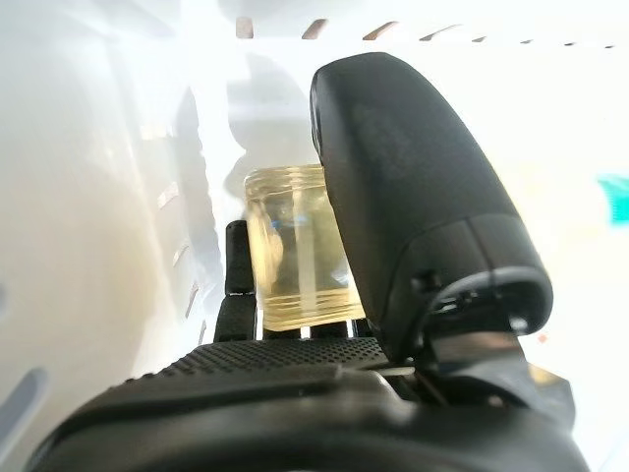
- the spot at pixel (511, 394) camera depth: 4.5cm.
